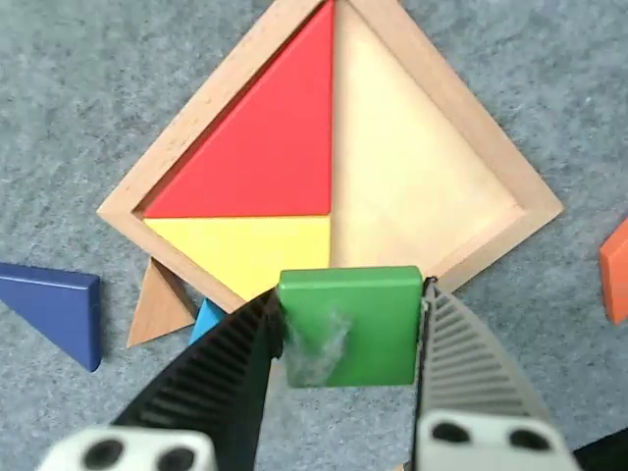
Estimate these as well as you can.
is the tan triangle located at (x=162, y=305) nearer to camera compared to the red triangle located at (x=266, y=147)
no
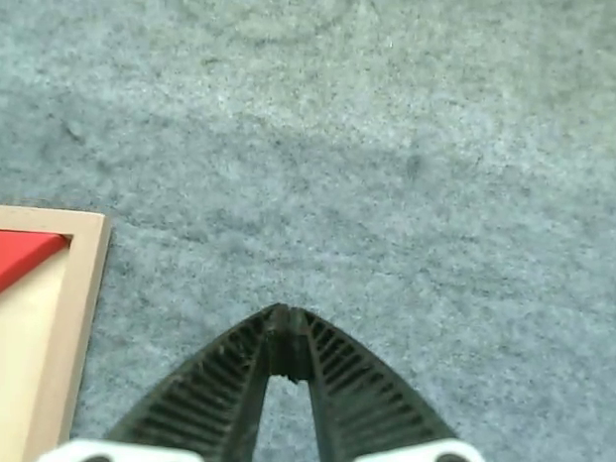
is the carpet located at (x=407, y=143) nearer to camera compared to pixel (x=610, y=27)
yes
